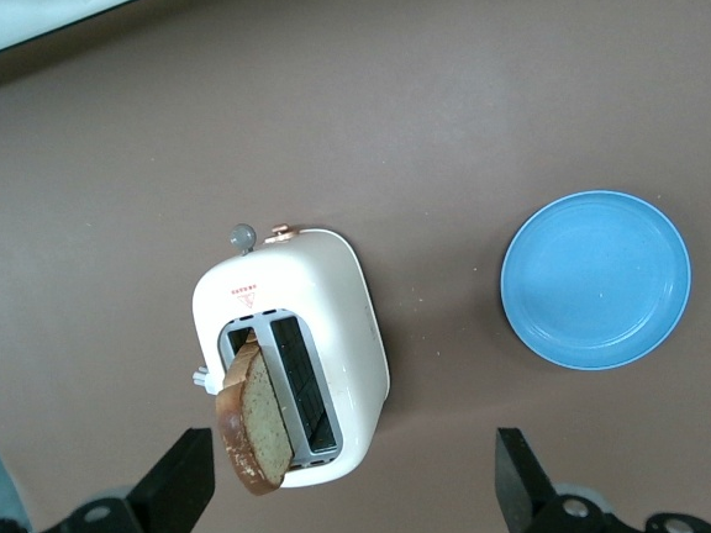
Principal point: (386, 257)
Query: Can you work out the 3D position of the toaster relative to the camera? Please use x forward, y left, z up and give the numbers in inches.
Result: (16.2, 3.0, -1.1)
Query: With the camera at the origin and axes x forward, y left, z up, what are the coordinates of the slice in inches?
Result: (14.6, 4.1, -5.2)
